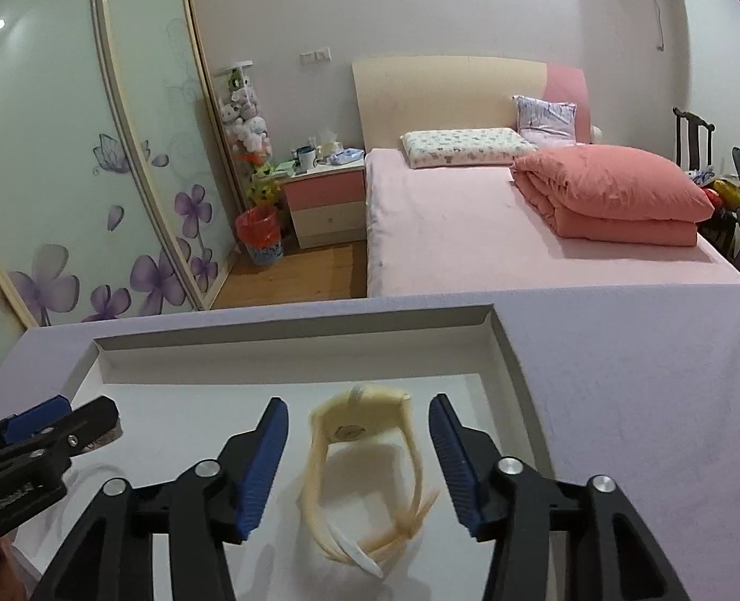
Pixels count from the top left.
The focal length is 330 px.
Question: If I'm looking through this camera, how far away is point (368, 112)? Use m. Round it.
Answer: 1.71 metres or so.

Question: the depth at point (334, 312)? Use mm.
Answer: Close to 209 millimetres.

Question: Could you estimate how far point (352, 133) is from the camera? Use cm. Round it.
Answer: The depth is 183 centimetres.

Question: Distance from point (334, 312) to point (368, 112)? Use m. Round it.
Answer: About 1.86 metres.

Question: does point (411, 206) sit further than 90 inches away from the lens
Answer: No.

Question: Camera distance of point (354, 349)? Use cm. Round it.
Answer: It's about 21 centimetres away.

